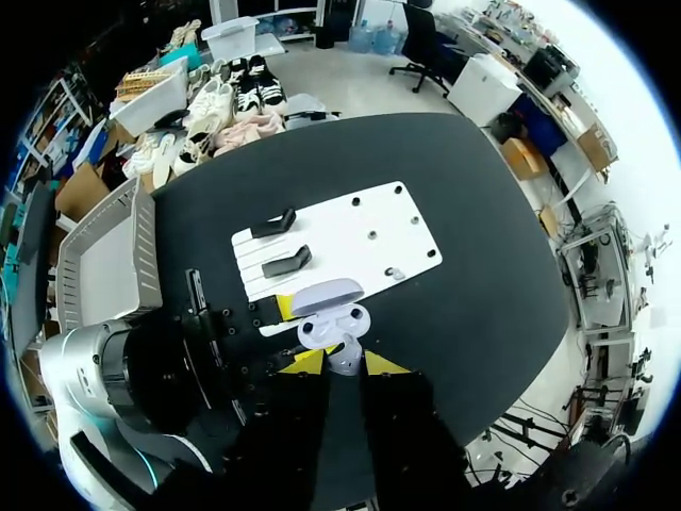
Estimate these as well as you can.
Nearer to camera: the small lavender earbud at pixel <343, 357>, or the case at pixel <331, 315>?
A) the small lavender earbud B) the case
A) the small lavender earbud
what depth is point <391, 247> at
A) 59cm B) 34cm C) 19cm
B) 34cm
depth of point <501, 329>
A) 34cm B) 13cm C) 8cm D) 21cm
A) 34cm
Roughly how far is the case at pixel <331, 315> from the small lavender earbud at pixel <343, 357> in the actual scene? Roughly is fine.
4cm
